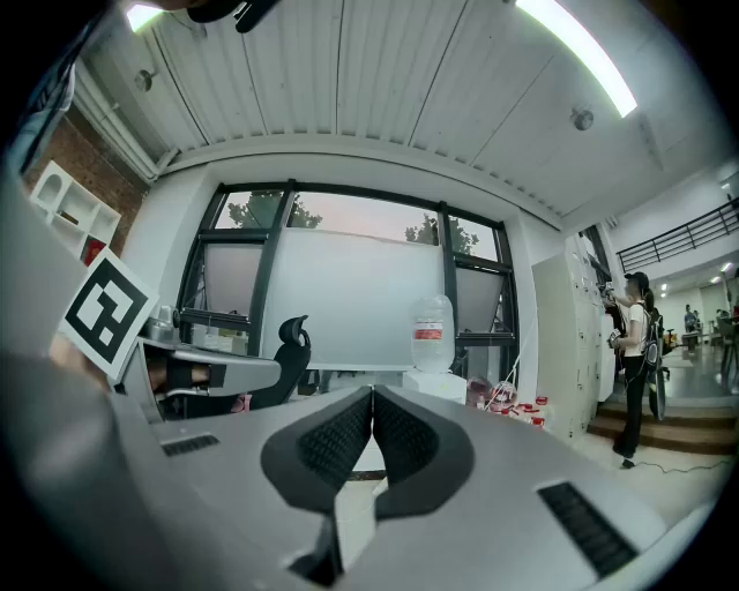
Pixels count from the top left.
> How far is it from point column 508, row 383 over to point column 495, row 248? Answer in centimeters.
159 centimetres
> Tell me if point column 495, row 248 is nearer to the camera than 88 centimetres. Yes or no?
No
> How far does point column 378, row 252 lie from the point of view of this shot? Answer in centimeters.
160 centimetres
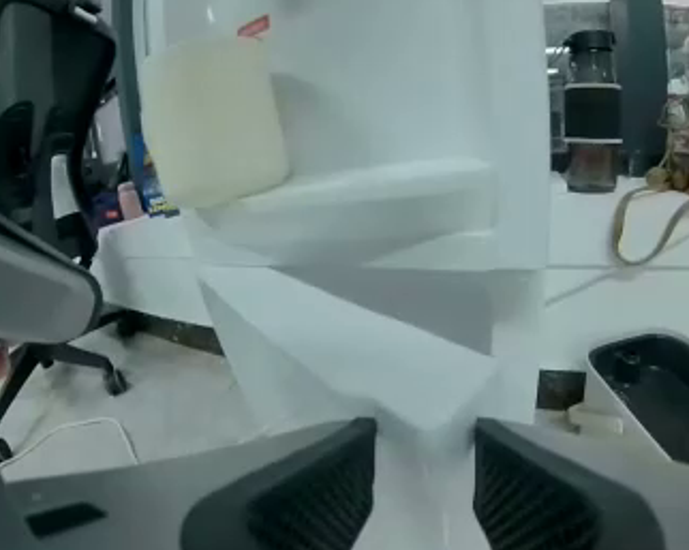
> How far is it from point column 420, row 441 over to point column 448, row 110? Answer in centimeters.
17 centimetres
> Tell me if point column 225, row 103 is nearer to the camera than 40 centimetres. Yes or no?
Yes
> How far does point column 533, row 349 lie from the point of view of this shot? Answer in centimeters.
21 centimetres
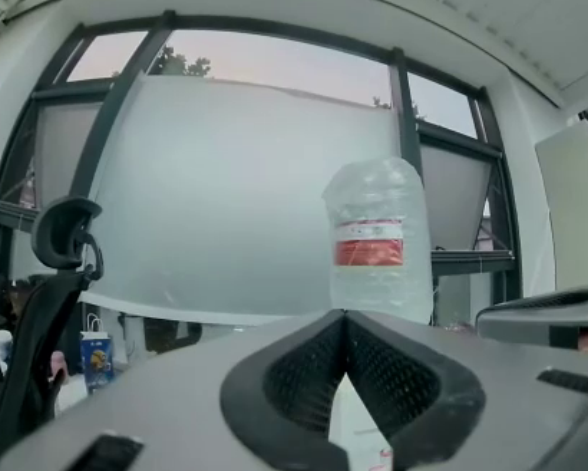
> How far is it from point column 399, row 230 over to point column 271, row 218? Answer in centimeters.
66 centimetres
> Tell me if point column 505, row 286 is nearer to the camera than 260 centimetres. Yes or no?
Yes
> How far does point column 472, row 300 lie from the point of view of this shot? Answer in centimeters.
120 centimetres
